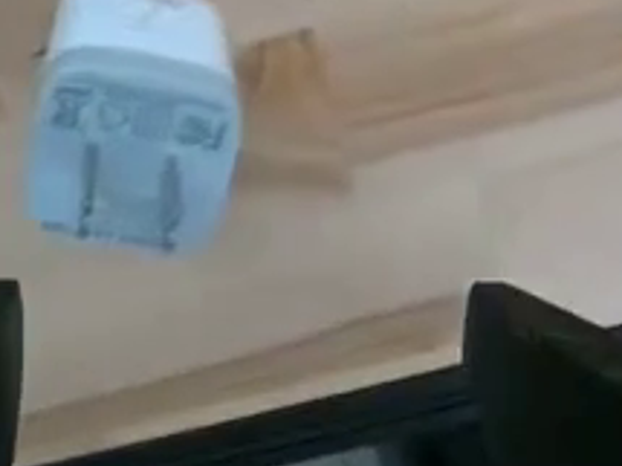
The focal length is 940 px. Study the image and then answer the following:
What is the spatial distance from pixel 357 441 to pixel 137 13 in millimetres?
139

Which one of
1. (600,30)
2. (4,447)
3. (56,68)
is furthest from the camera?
(600,30)

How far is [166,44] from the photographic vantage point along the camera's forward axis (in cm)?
14.2

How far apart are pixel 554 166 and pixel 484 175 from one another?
15 mm

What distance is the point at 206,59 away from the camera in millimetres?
146

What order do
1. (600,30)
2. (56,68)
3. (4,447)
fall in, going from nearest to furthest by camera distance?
(4,447)
(56,68)
(600,30)

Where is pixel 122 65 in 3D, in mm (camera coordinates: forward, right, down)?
(138, -29, -25)

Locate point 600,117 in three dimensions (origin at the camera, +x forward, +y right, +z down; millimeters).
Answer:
(206, 59, -25)

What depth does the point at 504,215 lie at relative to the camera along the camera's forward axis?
218mm

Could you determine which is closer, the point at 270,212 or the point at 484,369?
the point at 484,369

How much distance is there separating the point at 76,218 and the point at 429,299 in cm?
10.7

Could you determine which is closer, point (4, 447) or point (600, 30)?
point (4, 447)

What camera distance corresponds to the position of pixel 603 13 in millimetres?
191

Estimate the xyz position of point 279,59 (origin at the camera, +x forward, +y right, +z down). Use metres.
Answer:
(0.184, -0.007, -0.034)

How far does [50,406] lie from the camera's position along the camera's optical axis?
232mm

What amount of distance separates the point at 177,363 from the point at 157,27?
0.349 feet

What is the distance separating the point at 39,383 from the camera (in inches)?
8.91

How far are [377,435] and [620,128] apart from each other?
0.327 feet

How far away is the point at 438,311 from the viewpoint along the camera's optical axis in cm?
23.3

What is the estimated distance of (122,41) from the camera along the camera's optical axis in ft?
0.456

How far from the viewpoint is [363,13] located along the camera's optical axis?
0.181 metres
